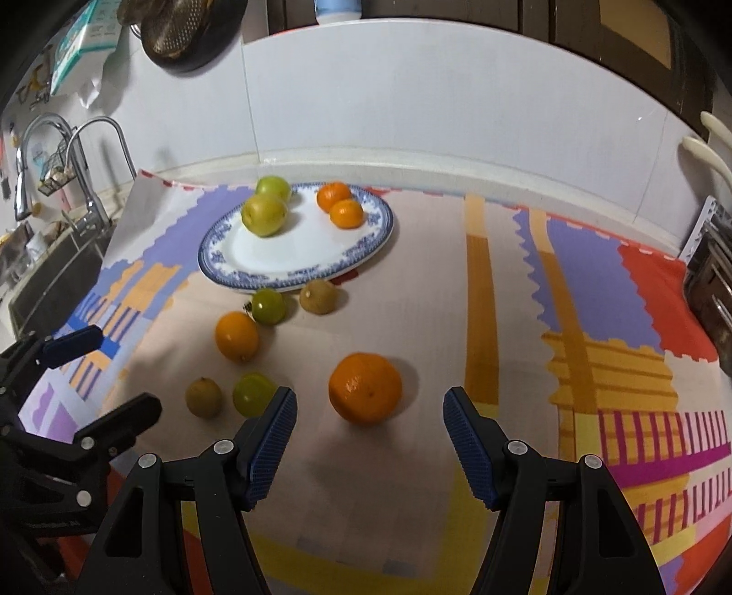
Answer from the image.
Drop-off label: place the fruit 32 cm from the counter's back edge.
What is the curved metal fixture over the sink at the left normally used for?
Dispensing water
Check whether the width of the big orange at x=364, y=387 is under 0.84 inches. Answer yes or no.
no
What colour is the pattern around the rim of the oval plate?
The pattern around the rim is blue.
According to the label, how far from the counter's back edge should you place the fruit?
The label says to place it 32 cm from the counter's back edge.
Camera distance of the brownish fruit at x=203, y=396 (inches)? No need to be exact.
6
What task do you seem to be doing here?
I seem to be picking up fruit from the counter and putting it on the plate.
